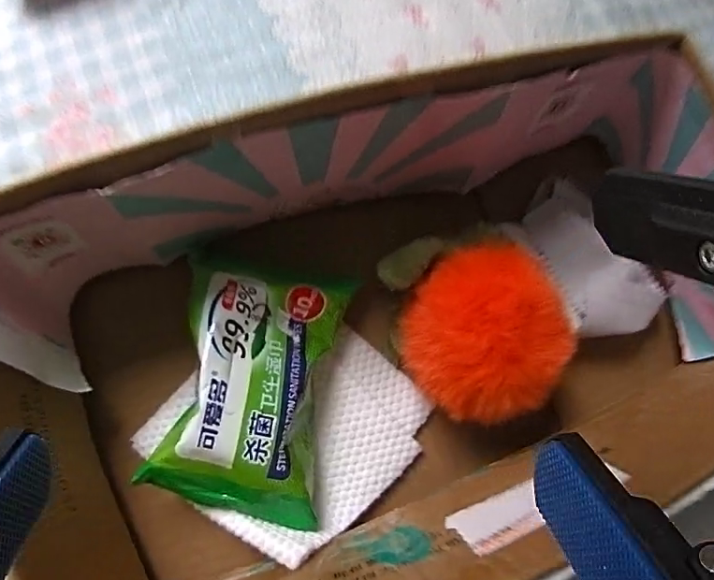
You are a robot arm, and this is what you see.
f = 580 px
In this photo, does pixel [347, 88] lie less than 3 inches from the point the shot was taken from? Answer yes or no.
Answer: no
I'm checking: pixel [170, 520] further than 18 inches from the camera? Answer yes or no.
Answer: no
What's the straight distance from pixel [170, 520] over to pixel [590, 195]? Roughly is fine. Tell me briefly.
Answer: Between pixel [170, 520] and pixel [590, 195], the distance is 10 inches.
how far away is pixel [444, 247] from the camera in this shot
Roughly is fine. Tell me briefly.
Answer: From the lens, pixel [444, 247] is about 9 inches away.
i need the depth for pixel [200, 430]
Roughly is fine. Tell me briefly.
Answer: In this image, the depth of pixel [200, 430] is roughly 8 inches.
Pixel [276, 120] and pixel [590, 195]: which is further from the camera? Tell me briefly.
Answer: Comparing pixel [590, 195] and pixel [276, 120], the more distant object is pixel [590, 195].
